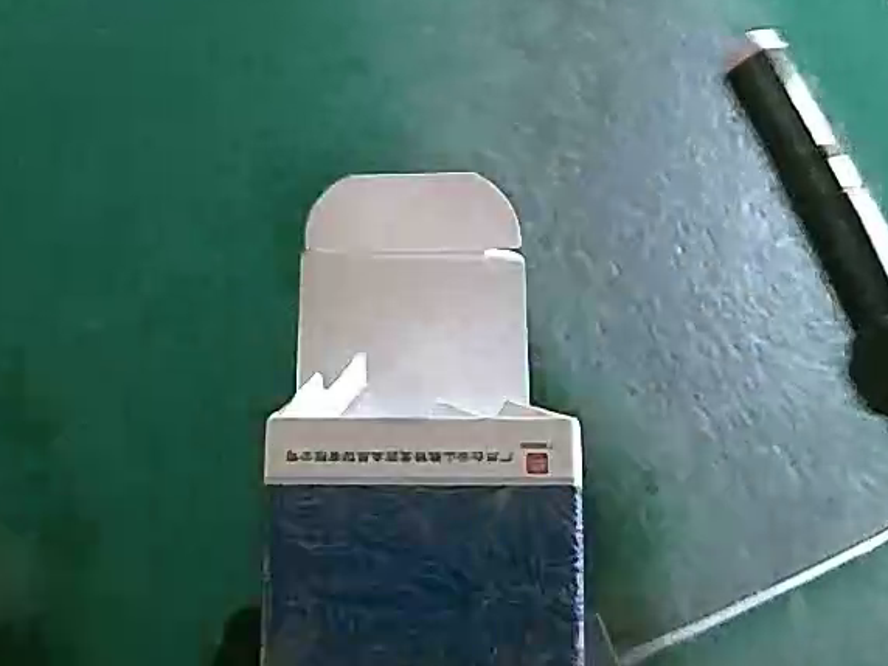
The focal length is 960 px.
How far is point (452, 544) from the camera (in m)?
0.10
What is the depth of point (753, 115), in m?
0.17
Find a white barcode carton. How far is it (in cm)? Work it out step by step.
Location: (426, 513)
Opposite edges: (264, 627), (582, 634)
Span in pixels = √((582 − 264)² + (634 − 627)²) = 318 px
Real span ≈ 3.3 cm
Distance from the camera = focal length × real span ÷ span in pixels = 960 × 3.3 ÷ 318 = 10.0 cm
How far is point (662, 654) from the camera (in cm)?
17.4
